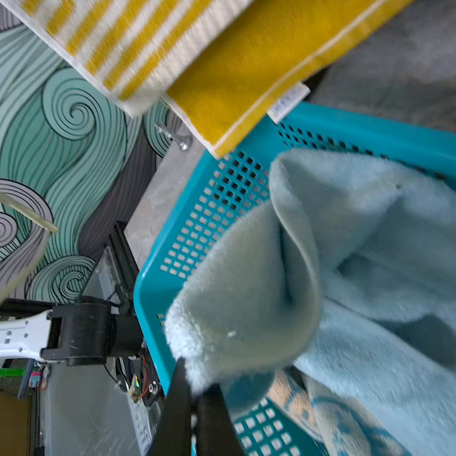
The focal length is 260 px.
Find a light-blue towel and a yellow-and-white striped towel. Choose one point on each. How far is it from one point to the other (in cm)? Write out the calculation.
Light-blue towel: at (368, 255), depth ≈ 16.2 cm
Yellow-and-white striped towel: at (150, 49), depth ≈ 20.2 cm
Difference across the image ≈ 20.6 cm
Depth difference = 20.2 - 16.2 = 4.0 cm
Distance = sqrt(difference across the image^2 + depth difference^2) = sqrt(20.6^2 + 4.0^2) = 21.0 cm
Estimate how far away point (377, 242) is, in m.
0.160
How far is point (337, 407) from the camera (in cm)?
16.8
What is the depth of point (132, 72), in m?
0.208
